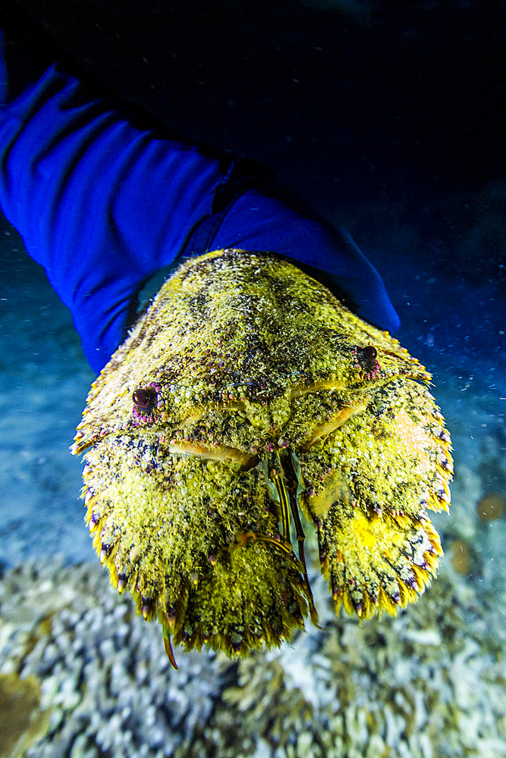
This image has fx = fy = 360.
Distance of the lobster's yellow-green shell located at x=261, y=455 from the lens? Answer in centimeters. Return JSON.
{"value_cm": 12.0}
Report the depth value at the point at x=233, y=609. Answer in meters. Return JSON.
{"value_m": 0.107}
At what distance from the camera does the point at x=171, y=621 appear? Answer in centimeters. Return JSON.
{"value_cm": 10.4}
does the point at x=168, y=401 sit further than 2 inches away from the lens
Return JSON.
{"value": true}
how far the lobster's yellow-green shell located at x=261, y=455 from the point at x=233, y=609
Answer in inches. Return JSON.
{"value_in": 1.8}
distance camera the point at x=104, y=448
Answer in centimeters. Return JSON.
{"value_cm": 12.9}
